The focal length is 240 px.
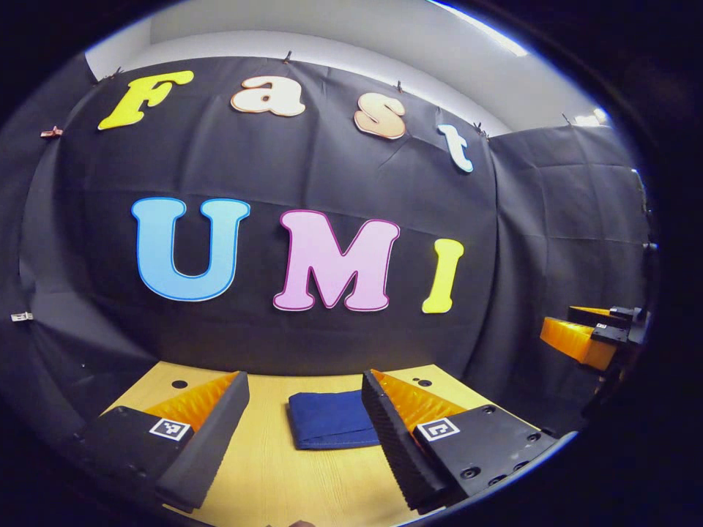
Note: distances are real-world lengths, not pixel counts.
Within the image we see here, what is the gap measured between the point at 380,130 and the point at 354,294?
60.0 centimetres

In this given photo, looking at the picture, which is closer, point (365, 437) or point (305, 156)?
point (365, 437)

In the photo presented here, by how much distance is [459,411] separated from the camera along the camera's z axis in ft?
0.270

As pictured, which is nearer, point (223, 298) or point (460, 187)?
point (223, 298)

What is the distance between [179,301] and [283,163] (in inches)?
20.38

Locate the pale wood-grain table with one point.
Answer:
[277,476]

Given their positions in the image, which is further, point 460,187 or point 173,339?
point 460,187

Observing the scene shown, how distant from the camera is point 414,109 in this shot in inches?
27.55

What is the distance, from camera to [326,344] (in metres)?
0.677

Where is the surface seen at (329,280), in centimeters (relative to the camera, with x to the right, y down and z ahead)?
(-6.1, 5.4, 63.8)

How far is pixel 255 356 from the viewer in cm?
60.6

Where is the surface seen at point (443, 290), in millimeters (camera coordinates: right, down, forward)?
(331, 107, 788)

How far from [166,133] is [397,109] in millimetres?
771

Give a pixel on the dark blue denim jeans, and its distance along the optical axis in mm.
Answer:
(330, 418), 469 mm

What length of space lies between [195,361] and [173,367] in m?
0.128

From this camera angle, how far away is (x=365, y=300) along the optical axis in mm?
684

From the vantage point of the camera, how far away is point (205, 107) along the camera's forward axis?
446 mm

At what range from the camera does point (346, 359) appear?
71.2cm

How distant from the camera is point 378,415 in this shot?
0.097m
